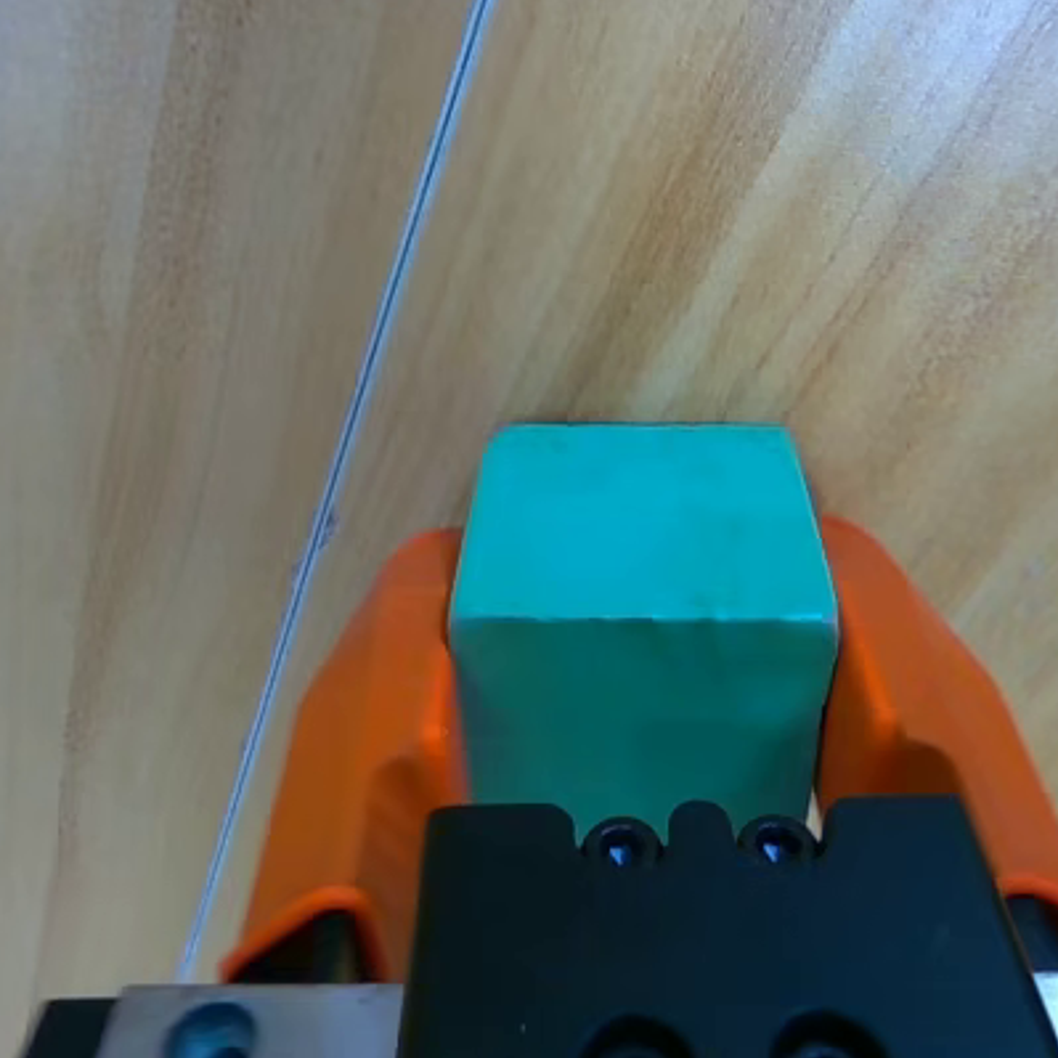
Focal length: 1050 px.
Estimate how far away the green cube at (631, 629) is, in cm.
10.7
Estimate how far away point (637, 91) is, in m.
0.116
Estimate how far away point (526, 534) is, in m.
0.117
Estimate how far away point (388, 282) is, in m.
0.131
